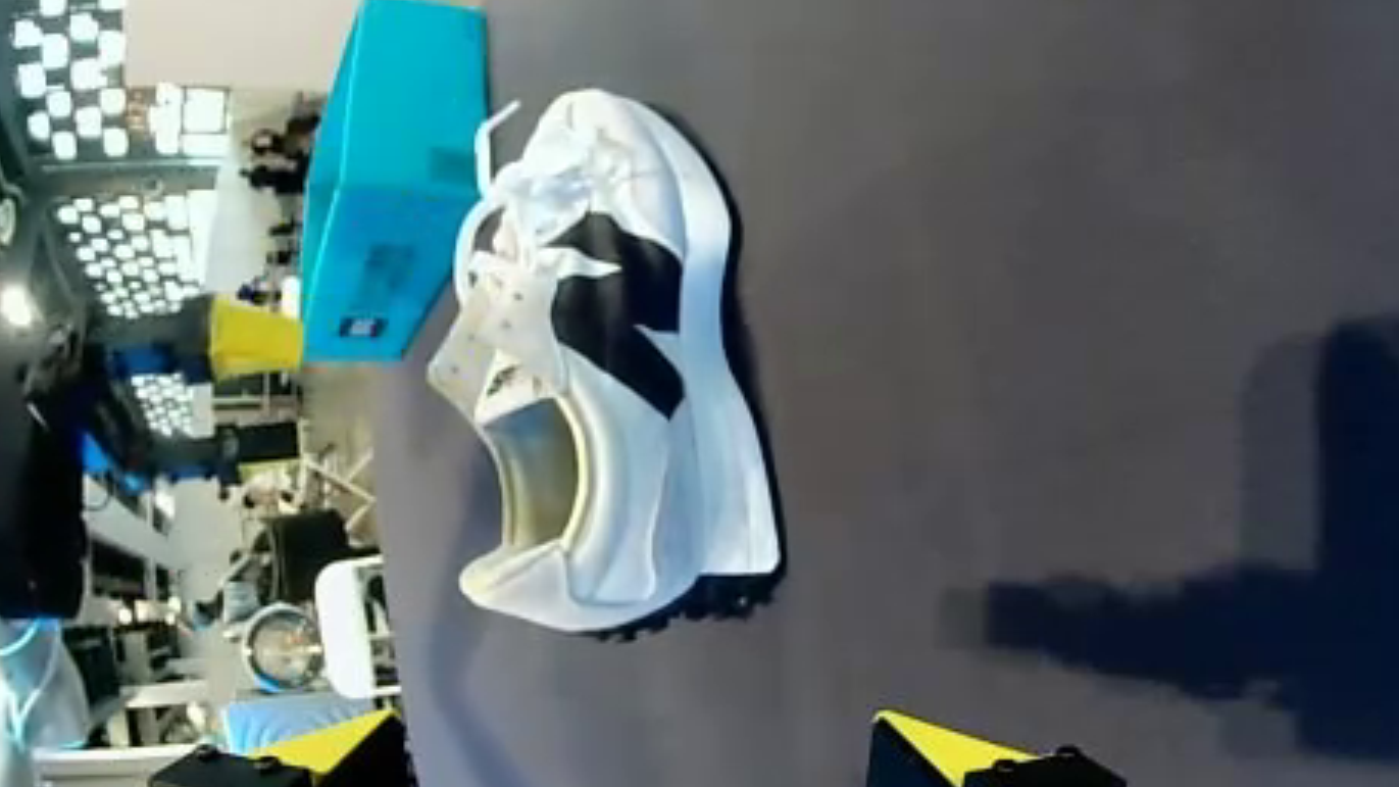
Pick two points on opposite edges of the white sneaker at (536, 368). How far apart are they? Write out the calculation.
Actual size ~ 13.5 cm
Opposite edges: (434, 384), (724, 341)
Size in pixels = sqrt((724 - 434)**2 + (384 - 341)**2) = 293 px
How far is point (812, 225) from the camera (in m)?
0.245
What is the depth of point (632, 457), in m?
0.245
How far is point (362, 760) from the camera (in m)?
0.092
